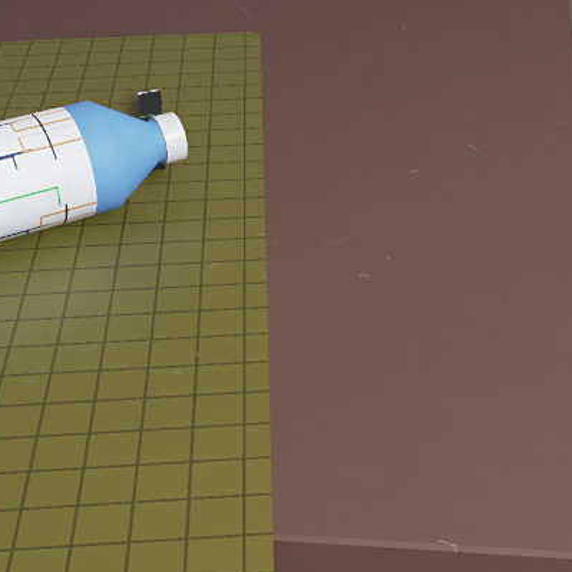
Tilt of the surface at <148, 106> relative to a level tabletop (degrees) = 0
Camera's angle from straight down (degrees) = 56
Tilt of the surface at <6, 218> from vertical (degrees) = 12
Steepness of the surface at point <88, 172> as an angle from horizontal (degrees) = 75
